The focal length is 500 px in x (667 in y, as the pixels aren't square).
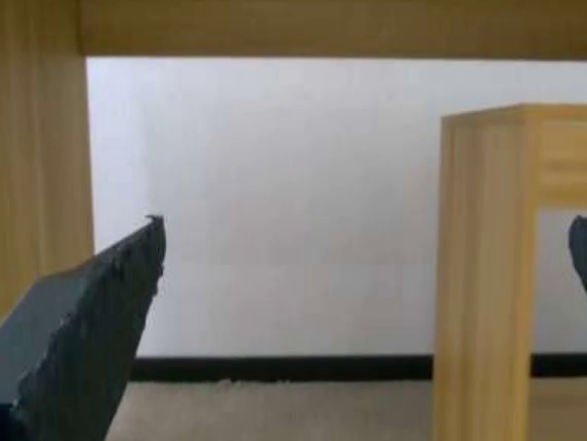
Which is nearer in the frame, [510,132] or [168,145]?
[510,132]

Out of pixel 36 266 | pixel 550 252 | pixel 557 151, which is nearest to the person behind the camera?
pixel 557 151

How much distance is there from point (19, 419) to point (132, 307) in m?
0.038

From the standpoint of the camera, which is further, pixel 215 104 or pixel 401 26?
pixel 215 104

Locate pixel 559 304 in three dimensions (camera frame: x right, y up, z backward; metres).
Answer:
(0.594, -0.139, -1.060)

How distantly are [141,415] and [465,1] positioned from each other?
32.66 inches

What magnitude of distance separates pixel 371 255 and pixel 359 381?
0.714ft

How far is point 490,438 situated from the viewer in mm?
579

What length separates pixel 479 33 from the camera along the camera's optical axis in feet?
2.587

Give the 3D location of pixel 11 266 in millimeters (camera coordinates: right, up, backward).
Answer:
(-371, -46, -686)

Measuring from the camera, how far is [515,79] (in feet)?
3.400

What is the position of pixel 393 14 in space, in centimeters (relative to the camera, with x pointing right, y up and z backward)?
(16.4, 24.8, -80.0)

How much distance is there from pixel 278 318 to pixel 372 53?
50.9 centimetres

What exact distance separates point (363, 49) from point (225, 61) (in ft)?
1.238

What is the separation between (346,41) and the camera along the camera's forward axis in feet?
2.675

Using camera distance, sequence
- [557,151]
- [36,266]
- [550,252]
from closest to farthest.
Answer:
1. [557,151]
2. [36,266]
3. [550,252]

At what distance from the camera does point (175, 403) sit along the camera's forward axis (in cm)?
105.0

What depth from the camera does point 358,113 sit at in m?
1.076

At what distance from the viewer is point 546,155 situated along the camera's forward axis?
1.576ft

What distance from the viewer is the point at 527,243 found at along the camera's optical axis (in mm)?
494

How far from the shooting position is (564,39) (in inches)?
30.48

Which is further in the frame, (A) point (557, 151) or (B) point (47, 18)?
(B) point (47, 18)

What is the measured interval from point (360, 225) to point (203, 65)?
425mm
